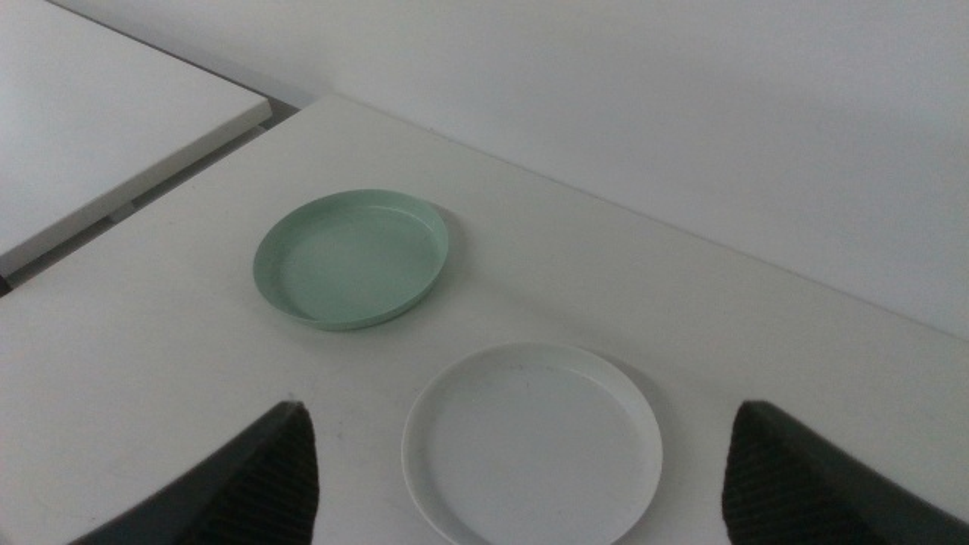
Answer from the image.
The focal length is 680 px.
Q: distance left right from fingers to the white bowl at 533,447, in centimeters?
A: right: 2.9 cm
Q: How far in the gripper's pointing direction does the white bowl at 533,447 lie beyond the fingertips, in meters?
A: approx. 0.340 m
